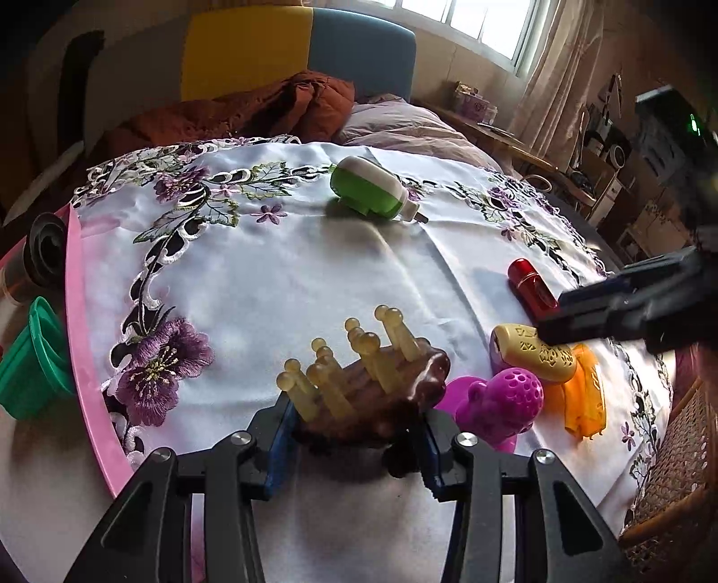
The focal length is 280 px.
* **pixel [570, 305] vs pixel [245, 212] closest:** Pixel [570, 305]
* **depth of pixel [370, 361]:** 10 cm
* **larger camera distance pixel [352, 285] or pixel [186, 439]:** Pixel [352, 285]
